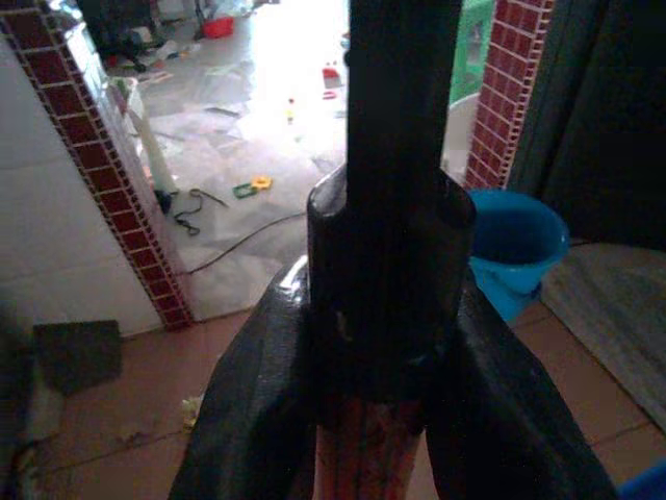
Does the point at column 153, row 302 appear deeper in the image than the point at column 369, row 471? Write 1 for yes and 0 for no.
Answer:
1
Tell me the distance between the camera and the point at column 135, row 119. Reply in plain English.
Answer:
The depth is 1.181 m.
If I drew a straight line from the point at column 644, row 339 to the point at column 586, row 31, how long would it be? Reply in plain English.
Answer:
I get 0.685 m.
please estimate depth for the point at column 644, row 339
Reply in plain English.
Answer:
About 0.962 m.
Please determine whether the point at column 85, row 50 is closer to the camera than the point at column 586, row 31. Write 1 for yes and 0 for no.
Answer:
1
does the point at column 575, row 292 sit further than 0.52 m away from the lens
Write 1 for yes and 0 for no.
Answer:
1
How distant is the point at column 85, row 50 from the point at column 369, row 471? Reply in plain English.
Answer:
~0.876 m
